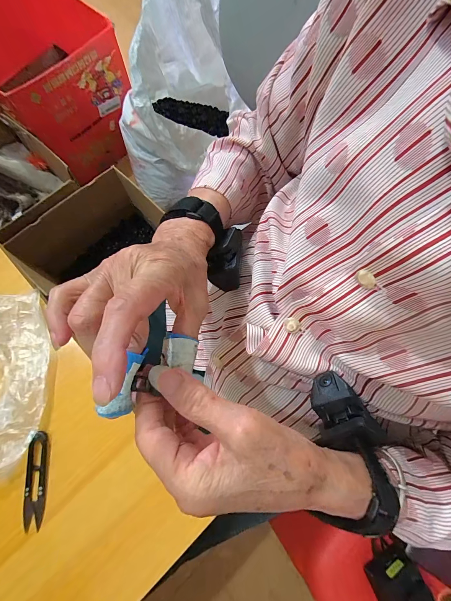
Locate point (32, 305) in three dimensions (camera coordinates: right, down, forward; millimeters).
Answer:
(-260, 6, 357)

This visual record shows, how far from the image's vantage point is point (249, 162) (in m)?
0.292

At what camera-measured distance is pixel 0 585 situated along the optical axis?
28.9 cm

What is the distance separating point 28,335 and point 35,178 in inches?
27.72

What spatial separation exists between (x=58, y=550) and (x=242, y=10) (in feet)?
2.145

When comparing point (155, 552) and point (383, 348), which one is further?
point (155, 552)

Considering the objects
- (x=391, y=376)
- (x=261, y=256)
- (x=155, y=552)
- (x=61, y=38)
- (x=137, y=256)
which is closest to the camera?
(x=137, y=256)

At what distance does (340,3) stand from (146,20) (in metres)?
0.449

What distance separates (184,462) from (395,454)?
0.180 m

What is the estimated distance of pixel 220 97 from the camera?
87.3cm

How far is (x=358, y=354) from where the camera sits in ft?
0.677

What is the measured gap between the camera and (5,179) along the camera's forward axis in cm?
78.3

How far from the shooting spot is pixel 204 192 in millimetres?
260

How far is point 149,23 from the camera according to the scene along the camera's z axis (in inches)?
17.86

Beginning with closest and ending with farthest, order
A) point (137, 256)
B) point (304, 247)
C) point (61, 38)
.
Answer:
point (137, 256) → point (304, 247) → point (61, 38)

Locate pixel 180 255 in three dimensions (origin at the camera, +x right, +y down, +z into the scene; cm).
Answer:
(-3.1, -3.1, 18.3)

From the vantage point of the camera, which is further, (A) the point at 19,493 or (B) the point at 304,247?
(A) the point at 19,493

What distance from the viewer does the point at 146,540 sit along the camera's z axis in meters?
0.300

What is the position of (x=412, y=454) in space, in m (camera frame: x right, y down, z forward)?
(0.151, 0.124, 0.213)

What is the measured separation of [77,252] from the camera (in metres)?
0.856

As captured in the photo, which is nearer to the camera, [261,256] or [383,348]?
[383,348]

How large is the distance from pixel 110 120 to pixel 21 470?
3.179 ft

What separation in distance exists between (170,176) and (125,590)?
0.851 m
